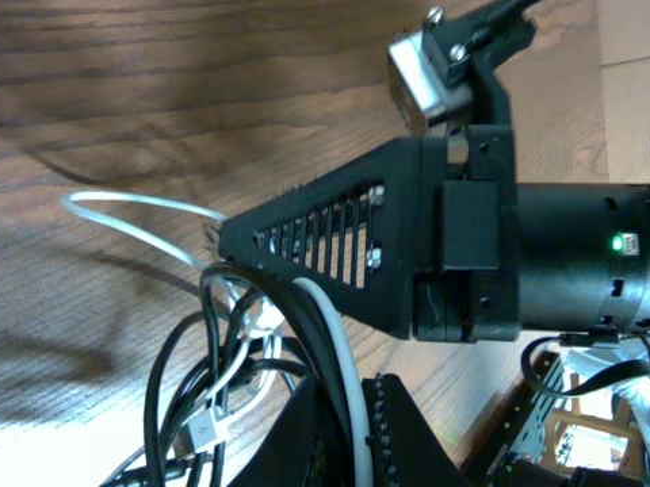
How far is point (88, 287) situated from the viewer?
8.24 inches

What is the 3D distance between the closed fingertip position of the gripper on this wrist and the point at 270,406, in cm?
20.4

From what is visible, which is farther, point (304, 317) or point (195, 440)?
point (195, 440)

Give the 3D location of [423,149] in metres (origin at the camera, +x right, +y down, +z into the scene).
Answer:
(0.031, -0.030, 0.137)

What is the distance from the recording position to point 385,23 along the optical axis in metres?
0.336

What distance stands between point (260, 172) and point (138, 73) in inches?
3.24

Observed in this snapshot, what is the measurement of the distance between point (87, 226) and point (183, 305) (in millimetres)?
62

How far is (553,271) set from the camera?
13.6cm

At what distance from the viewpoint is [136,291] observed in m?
0.224

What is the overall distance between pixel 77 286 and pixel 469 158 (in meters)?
0.179

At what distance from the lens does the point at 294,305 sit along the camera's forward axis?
89 mm

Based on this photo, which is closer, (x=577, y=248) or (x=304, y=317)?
(x=304, y=317)

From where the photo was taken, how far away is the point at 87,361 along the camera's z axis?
21.1cm

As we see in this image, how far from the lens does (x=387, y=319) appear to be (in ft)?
0.434

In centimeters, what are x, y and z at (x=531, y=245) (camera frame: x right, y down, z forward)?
(6.7, 0.1, 13.8)

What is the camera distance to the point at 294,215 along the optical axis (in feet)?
0.516

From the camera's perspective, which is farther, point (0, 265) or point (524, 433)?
point (524, 433)

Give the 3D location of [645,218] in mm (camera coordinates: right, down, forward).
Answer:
(103, -8, 135)

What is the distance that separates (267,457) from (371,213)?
0.315 ft

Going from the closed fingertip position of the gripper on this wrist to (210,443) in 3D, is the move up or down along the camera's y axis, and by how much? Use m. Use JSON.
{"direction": "down", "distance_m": 0.048}

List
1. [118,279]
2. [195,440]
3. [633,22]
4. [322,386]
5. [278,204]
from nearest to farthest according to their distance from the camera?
[322,386] < [278,204] < [195,440] < [118,279] < [633,22]

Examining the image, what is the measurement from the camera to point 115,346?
0.219 m

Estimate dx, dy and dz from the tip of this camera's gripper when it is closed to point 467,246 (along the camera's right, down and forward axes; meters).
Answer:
(0.035, -0.033, 0.025)

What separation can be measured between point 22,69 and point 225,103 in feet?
0.306

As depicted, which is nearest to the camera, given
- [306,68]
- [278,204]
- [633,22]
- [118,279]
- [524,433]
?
[278,204]

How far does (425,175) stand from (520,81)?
44.9 centimetres

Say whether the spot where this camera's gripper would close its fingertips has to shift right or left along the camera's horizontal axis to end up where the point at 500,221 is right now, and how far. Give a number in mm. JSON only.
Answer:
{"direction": "right", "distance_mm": 44}
